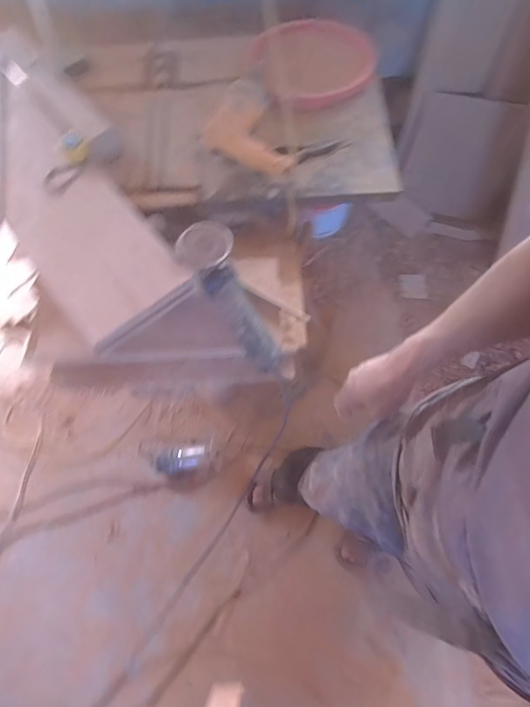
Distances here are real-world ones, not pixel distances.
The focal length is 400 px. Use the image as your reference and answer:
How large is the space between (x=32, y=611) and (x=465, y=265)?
1864 mm

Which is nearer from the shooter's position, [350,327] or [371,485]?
[371,485]

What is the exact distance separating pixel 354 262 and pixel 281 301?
881mm

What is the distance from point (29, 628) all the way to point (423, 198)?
1.93 metres

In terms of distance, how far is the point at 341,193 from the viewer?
80.2cm

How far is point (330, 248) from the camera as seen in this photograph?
1.52 metres

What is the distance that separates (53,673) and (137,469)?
542mm

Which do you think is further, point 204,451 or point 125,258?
point 204,451

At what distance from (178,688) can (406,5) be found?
2079mm

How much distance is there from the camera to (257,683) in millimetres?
1094

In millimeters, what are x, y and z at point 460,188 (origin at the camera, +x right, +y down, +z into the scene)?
(753, -633, 1521)

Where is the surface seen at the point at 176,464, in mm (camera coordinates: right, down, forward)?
(-275, 347, 1236)

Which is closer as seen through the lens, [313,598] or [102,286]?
[102,286]

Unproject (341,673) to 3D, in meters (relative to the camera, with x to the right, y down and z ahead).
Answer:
(0.223, 0.928, 1.149)

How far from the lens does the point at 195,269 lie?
2.295ft

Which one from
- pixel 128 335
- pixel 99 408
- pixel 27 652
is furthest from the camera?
pixel 99 408

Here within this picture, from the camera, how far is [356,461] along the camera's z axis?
62.8cm

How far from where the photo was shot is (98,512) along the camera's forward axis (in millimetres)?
1247

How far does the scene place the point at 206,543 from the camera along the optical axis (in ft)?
4.00

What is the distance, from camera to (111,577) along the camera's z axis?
114.6 centimetres

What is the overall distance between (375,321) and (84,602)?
129.7 centimetres

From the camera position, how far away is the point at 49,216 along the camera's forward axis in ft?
2.42

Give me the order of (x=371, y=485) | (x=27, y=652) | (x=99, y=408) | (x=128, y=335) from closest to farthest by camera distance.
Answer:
(x=371, y=485) < (x=128, y=335) < (x=27, y=652) < (x=99, y=408)
